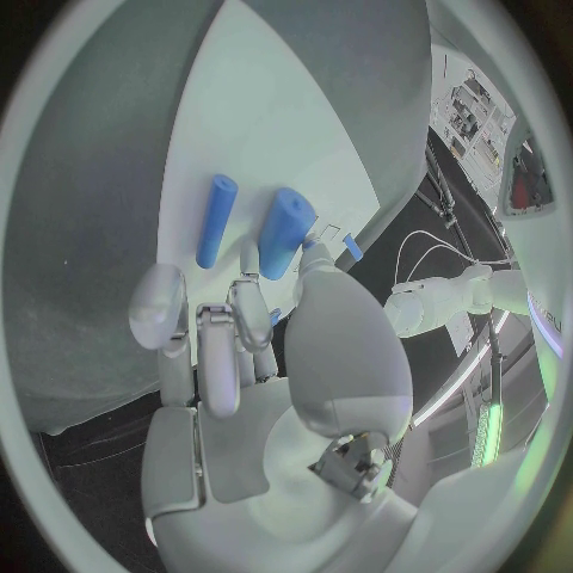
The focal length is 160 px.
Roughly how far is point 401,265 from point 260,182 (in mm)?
757

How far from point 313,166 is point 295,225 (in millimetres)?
46

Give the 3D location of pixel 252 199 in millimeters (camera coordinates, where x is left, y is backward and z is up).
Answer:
(19, -104, 47)

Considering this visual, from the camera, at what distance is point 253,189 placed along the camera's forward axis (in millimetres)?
98

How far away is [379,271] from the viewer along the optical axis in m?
0.666

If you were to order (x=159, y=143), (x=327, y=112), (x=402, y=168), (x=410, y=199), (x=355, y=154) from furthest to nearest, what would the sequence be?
(x=410, y=199) → (x=402, y=168) → (x=355, y=154) → (x=327, y=112) → (x=159, y=143)

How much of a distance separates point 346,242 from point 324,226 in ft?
0.429

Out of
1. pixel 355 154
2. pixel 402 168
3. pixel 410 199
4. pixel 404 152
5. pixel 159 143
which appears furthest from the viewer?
pixel 410 199

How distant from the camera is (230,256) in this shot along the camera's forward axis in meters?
0.133

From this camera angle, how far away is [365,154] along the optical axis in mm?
137

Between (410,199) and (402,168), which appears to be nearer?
(402,168)

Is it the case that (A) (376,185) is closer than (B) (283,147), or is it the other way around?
(B) (283,147)

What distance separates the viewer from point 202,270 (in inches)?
4.81

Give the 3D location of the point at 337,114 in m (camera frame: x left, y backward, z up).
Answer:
(-0.040, -0.084, 0.097)

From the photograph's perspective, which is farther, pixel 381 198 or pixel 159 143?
pixel 381 198

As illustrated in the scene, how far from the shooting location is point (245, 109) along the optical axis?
58 mm

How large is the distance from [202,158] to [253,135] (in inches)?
1.12

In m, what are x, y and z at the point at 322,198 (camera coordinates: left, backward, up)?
(-0.043, -0.153, 0.072)

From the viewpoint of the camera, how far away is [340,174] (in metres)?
0.140

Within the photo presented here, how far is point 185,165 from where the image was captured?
61mm

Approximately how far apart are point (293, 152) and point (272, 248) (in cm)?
5.9

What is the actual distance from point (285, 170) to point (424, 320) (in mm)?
420

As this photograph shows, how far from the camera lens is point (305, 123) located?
8.0 centimetres
